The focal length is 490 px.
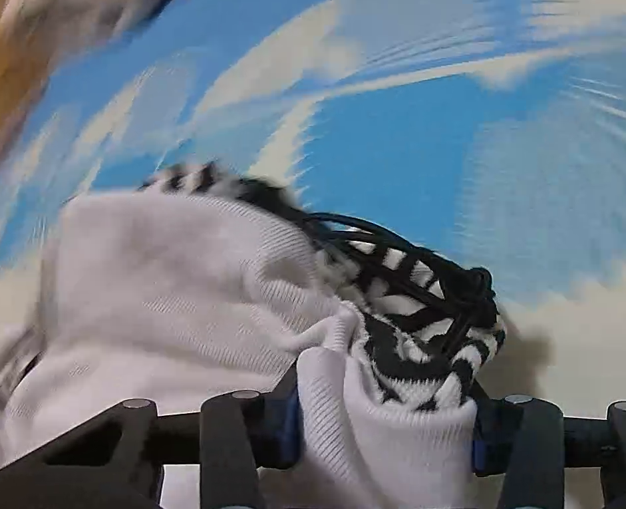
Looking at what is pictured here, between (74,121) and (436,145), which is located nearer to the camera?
(436,145)

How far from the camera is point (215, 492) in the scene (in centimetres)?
6.5

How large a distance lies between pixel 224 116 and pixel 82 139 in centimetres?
34.8

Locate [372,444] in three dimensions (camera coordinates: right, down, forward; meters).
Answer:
(0.012, 0.040, 0.101)

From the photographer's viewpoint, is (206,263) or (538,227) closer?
(206,263)

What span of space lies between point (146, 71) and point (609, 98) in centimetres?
60.7

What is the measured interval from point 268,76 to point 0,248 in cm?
51.3

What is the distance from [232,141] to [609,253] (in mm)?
294

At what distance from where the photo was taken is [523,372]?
16.8 cm

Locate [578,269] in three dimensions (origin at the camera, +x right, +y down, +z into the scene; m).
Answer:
(0.101, 0.006, 0.175)

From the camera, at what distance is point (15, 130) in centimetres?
106.7

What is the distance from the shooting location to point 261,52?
1.499 ft

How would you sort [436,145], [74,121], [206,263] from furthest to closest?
[74,121], [436,145], [206,263]

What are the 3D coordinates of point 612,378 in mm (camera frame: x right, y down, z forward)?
(100, 43, 146)

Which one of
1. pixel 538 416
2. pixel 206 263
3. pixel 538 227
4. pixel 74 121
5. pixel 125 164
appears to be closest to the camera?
pixel 538 416

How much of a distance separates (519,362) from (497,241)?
0.056 m

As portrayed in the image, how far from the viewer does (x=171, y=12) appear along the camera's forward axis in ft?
2.521

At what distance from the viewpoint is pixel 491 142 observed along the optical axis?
0.775 feet

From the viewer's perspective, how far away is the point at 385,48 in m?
0.344

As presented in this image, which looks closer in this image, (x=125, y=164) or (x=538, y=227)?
(x=538, y=227)

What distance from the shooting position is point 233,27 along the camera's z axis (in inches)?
21.47

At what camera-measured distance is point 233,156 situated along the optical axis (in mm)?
375

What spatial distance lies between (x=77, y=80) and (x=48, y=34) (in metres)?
0.229
